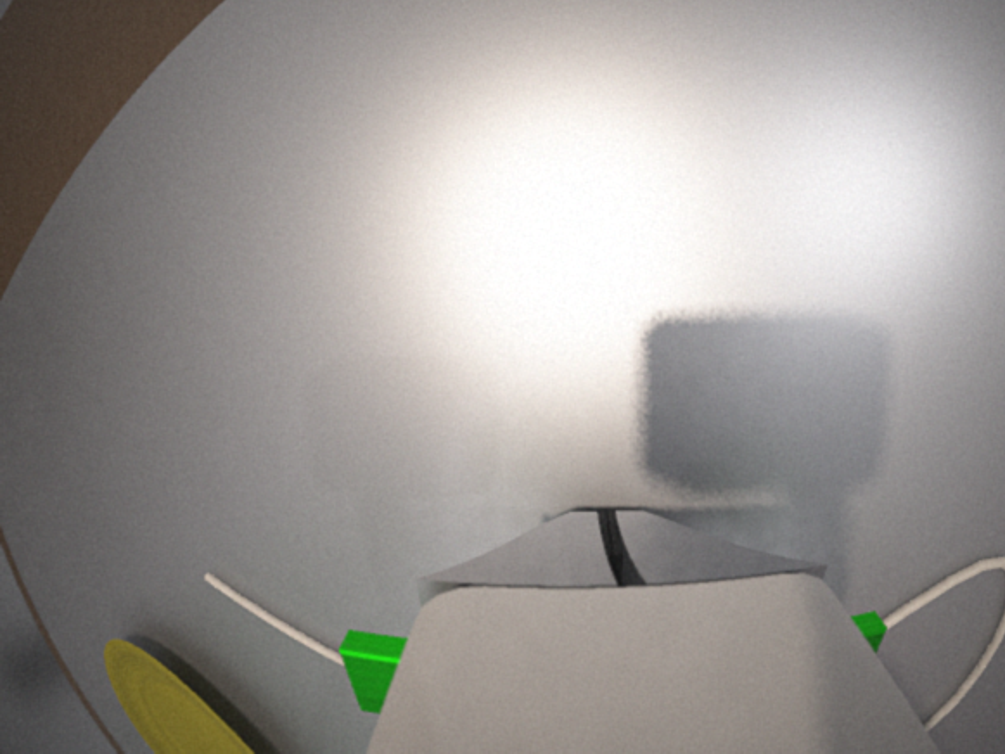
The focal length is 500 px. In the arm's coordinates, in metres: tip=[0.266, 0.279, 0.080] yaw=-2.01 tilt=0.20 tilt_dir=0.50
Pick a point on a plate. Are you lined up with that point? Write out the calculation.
Plate: pixel (165, 706)
Going straight down, the gripper lands at: (606, 527)
Offset right in the image: about -0.235 m
Offset up in the image: about -0.163 m
Image right, in the arm's axes = (cos(yaw), sin(yaw)) = (cos(-2.01), sin(-2.01)) = (-0.425, -0.905)
Image up, in the arm's axes = (-sin(yaw), cos(yaw)) = (0.905, -0.425)
Move = offset right * image right + offset up * image up = -0.235 * (-0.425, -0.905) + (-0.163) * (0.905, -0.425) = (-0.048, 0.282) m
Target = tip + move = (0.266, 0.279) + (-0.048, 0.282) = (0.218, 0.561) m
Length of the move = sqrt((-0.048)^2 + 0.282^2) = 0.286 m
Lined up (within 0.02 m)? 0.286 >= 0.02, so no
